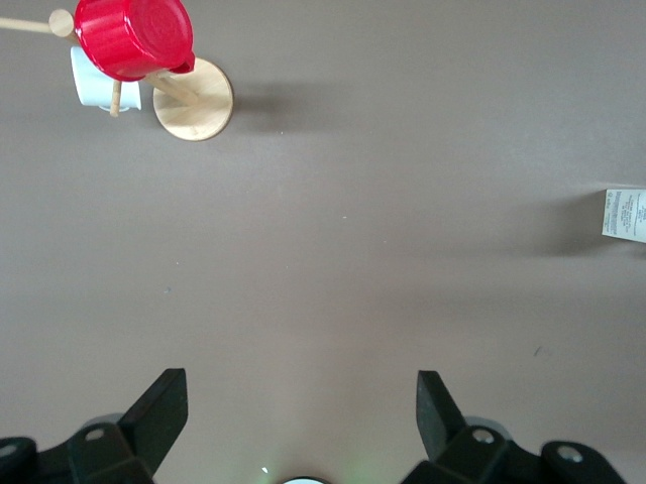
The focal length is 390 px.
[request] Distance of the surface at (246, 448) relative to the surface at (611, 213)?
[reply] 71.7 cm
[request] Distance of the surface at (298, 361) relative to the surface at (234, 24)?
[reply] 54.7 cm
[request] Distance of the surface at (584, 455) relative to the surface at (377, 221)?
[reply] 53.7 cm
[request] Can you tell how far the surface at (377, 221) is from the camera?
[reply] 62.3 cm
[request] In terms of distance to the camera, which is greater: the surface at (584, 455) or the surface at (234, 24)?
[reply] the surface at (234, 24)
